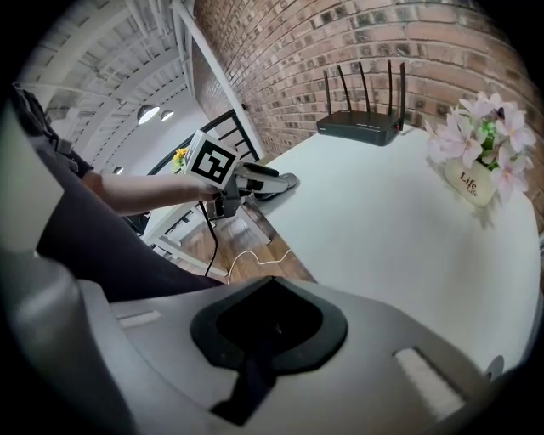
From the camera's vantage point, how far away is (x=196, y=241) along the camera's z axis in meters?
1.56

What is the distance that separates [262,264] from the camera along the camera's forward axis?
3.361 ft

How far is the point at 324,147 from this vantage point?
1.160 feet

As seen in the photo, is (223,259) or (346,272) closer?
(346,272)

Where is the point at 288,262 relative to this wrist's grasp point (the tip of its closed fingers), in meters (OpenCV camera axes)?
(0.106, 0.332, 0.842)

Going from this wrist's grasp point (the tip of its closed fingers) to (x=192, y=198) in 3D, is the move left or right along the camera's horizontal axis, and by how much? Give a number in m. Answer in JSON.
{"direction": "left", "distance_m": 0.148}

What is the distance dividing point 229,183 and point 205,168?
4.6 cm

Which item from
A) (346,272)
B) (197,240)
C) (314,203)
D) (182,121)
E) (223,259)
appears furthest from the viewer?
(182,121)

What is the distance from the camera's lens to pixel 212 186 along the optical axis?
210 mm

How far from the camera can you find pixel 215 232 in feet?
4.98

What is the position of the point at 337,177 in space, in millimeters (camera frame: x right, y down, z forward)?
(136, -79, 261)

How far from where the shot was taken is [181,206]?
1.856 feet

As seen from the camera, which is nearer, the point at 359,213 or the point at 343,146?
the point at 359,213

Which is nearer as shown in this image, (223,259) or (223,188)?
(223,188)

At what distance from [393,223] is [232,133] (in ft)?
6.15

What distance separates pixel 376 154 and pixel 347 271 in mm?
296

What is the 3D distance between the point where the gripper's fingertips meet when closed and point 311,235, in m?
0.12

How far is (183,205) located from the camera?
0.57m

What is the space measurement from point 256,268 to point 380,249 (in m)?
1.02

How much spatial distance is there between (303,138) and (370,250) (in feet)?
3.25

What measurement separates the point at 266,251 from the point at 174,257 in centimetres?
157.5

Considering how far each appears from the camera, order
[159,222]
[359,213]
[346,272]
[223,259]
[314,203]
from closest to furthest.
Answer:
[346,272] → [359,213] → [314,203] → [159,222] → [223,259]

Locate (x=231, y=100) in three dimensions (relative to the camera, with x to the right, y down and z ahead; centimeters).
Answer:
(-46.4, -118.2, 105.4)

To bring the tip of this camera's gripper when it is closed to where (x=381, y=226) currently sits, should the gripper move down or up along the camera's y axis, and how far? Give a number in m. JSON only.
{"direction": "up", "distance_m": 0.032}

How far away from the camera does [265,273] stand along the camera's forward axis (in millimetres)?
963

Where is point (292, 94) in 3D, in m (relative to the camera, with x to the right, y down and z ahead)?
(0.110, -0.765, 0.652)

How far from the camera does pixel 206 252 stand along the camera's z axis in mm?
1364
